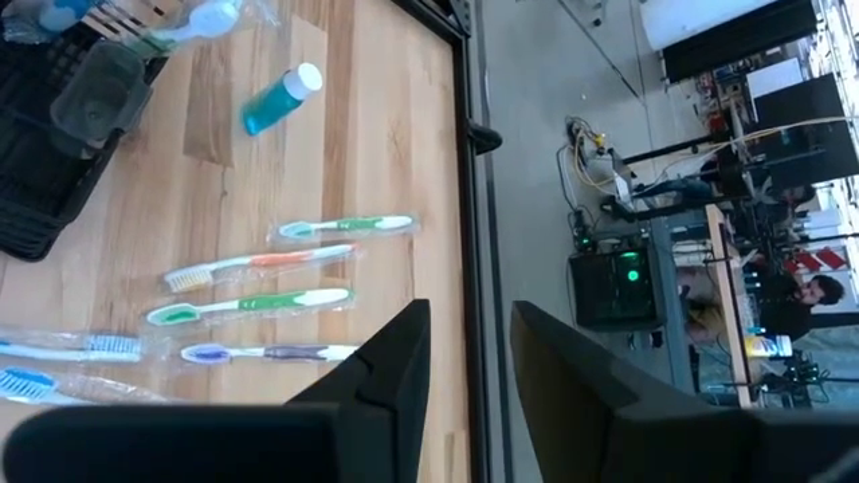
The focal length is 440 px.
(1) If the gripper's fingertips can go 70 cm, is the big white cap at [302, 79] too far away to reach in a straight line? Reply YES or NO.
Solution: NO
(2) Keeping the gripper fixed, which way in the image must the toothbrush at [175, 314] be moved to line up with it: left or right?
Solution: right
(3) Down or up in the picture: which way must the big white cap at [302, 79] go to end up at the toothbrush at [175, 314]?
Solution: down
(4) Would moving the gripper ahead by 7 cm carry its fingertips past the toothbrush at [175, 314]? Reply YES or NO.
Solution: NO
